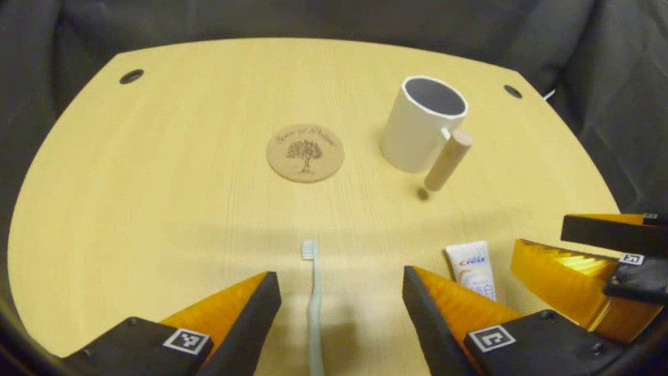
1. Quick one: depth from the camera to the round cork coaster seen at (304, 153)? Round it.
The round cork coaster seen at (304, 153) lies at roughly 12 inches from the camera.
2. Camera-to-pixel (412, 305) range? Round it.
From the lens, pixel (412, 305) is about 5 inches away.
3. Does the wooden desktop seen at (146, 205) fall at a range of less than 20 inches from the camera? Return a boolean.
True
